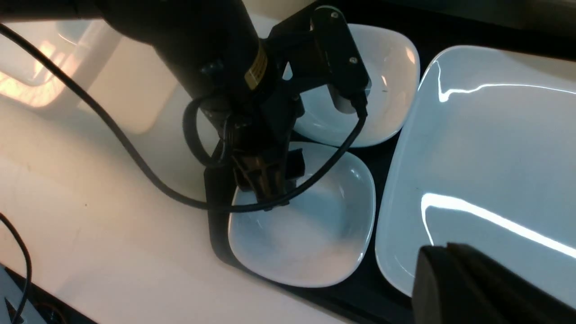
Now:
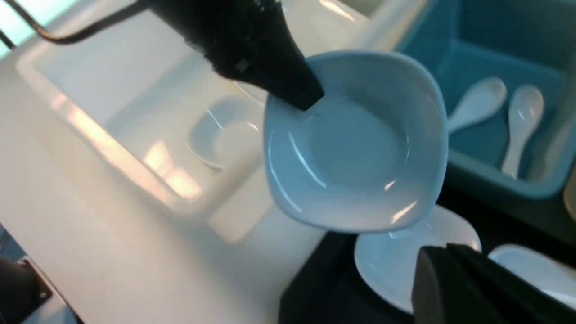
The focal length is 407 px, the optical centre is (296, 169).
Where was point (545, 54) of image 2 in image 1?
out of view
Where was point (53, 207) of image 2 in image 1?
out of view
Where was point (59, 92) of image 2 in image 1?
out of view
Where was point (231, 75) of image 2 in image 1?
moved
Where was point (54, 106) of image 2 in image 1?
out of view
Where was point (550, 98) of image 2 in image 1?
out of view
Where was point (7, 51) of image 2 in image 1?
out of view
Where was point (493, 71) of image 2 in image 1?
out of view
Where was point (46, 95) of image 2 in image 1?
out of view
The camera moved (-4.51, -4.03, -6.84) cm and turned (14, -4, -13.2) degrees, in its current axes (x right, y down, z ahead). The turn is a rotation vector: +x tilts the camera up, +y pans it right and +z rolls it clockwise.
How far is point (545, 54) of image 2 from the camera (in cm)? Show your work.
In image 1: out of view, so can't triangulate
Depth by eye ≈ 57.6 cm
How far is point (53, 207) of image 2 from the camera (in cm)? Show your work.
In image 1: out of view, so can't triangulate
Depth by eye ≈ 60.7 cm
